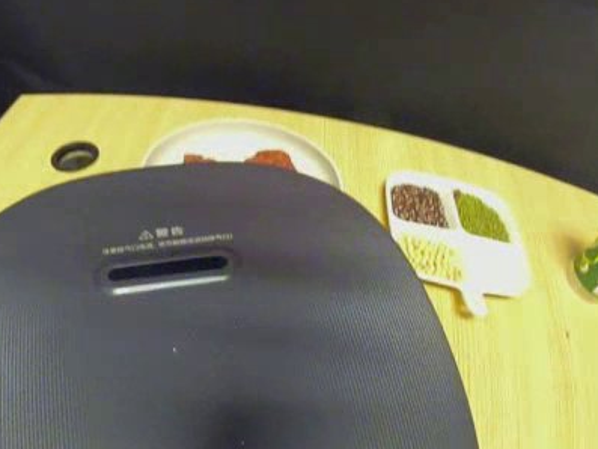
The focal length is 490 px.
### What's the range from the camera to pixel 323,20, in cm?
Roughly 51.6 centimetres from the viewpoint.

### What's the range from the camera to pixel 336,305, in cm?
Roughly 18.9 centimetres from the viewpoint.

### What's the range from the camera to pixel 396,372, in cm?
Roughly 17.2 centimetres from the viewpoint.

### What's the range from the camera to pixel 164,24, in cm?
Roughly 55.5 centimetres from the viewpoint.

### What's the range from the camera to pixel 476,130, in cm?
Roughly 58.0 centimetres from the viewpoint.

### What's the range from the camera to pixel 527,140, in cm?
Roughly 56.8 centimetres from the viewpoint.

